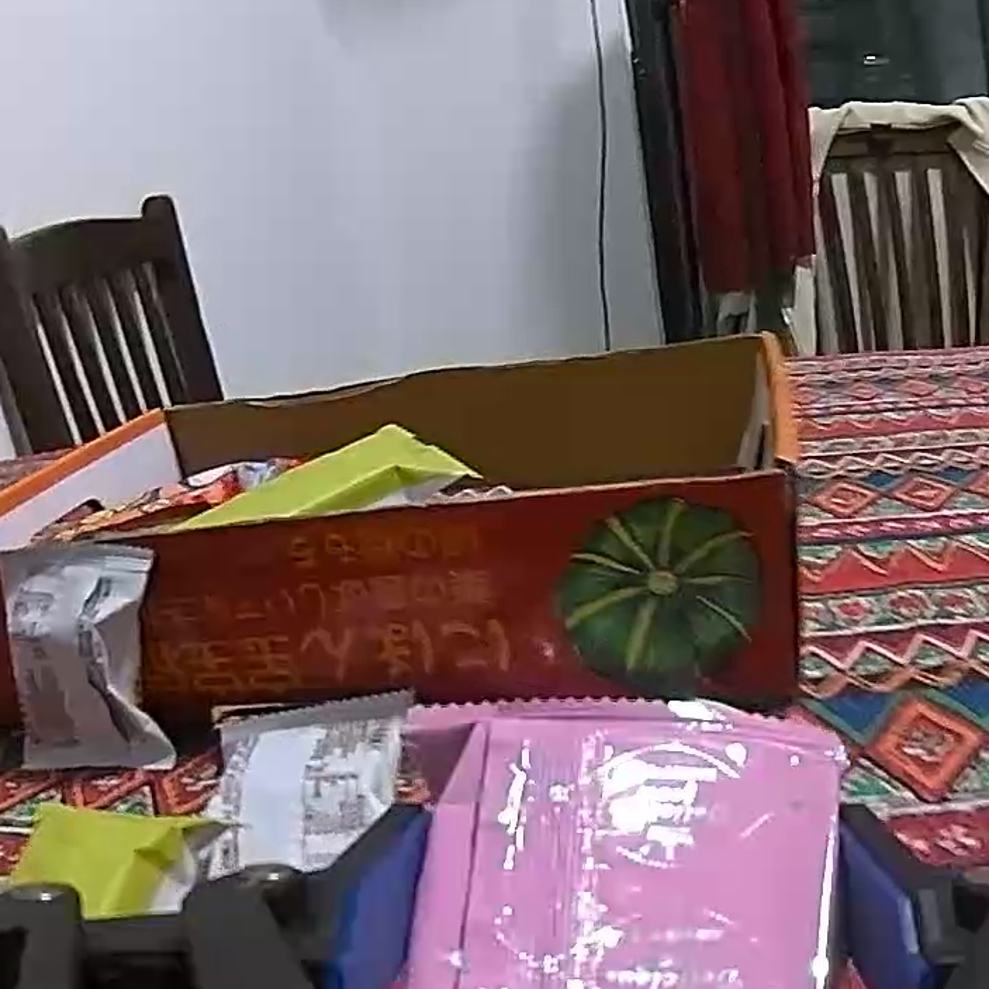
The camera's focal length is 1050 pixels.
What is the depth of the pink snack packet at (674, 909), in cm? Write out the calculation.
Physical size ≈ 4.9 cm
Endpoints: (417, 899), (830, 916)
Apparent size = √((830 - 417)² + (916 - 899)²) = 413 px
Distance from the camera = focal length × physical size / apparent size = 1050 × 4.9 / 413 = 12.5 cm
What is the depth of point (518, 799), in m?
0.13
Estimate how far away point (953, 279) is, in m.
1.62
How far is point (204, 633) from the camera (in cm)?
31.0
